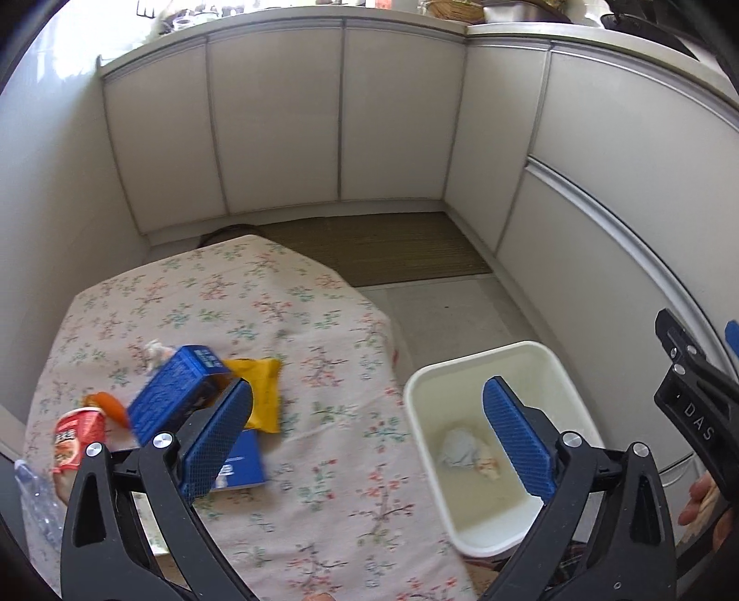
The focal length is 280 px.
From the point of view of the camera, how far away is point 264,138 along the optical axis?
28.78 inches

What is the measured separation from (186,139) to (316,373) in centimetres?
85.2

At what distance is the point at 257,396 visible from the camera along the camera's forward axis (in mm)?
254

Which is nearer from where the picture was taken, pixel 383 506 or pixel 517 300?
pixel 383 506

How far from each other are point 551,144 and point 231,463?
76.4cm

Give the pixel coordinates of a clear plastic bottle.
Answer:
(35,504)

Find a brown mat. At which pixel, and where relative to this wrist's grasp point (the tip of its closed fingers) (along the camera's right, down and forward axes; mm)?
(384, 245), offset (48, -219, 790)

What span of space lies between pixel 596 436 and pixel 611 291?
0.297 meters

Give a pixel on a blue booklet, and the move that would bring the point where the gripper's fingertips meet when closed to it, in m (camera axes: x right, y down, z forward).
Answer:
[245,465], offset (-0.110, 0.110, 0.076)

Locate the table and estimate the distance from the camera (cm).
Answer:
(324, 523), 19.1 cm

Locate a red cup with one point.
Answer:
(76, 439)

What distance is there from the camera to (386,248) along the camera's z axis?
908 millimetres

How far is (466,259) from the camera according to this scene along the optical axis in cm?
89.5

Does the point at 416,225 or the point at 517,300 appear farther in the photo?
the point at 416,225

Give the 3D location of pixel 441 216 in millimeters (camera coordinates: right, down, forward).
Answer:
(289, -344, 1080)

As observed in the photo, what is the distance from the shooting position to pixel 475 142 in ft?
2.436

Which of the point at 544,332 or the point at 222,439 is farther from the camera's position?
the point at 544,332

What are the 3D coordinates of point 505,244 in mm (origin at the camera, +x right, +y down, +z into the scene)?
(376, -160, 715)

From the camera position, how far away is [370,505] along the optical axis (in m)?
0.206

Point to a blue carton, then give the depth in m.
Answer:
[176, 398], 0.215 m

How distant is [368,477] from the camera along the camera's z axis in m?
0.225

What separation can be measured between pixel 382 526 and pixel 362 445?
0.083 m

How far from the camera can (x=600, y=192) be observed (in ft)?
1.224
